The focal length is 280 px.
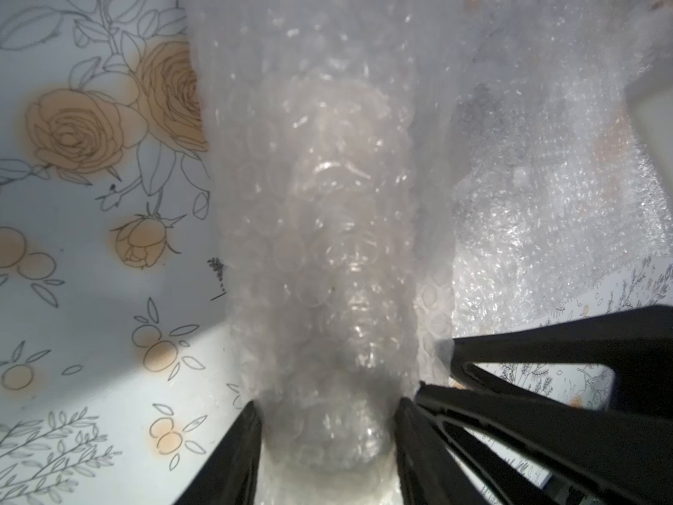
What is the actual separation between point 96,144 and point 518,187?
0.247 meters

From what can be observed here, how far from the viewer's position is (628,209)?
31.1 cm

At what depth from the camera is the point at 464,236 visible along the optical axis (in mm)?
191

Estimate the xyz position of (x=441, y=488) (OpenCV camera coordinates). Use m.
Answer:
(0.022, 0.048, 0.062)

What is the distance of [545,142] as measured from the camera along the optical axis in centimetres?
22.4

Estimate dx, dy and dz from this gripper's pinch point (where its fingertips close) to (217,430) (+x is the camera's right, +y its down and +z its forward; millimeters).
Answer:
(-51, 27, 33)

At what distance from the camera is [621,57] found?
0.266 meters

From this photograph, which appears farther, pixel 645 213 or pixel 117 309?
pixel 645 213

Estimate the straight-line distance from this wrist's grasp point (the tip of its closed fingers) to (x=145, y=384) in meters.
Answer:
0.075

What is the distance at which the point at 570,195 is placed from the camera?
0.249m

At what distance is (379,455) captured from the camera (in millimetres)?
86

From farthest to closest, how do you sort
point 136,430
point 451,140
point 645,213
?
point 645,213 > point 451,140 > point 136,430

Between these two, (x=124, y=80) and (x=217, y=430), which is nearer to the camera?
(x=124, y=80)

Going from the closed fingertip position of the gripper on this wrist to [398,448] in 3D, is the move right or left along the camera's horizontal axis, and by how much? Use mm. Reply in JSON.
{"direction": "right", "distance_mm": 24}

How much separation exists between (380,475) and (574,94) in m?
0.295

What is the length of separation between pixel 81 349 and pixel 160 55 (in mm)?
107

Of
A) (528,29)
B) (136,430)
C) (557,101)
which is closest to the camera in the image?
(136,430)

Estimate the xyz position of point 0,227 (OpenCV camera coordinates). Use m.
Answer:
(-0.109, -0.008, 0.087)

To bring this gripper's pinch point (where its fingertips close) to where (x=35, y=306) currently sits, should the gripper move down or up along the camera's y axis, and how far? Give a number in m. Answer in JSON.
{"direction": "up", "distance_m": 0.032}

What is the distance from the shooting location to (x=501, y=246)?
0.211 metres

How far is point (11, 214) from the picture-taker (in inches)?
3.46

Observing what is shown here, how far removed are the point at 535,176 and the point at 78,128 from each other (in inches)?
10.74

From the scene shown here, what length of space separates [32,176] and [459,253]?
0.688 feet

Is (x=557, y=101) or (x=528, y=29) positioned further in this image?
(x=557, y=101)

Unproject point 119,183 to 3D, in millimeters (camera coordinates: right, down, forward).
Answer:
(-80, -24, 101)

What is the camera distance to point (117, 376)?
4.22 inches

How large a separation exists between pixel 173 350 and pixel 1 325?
53mm
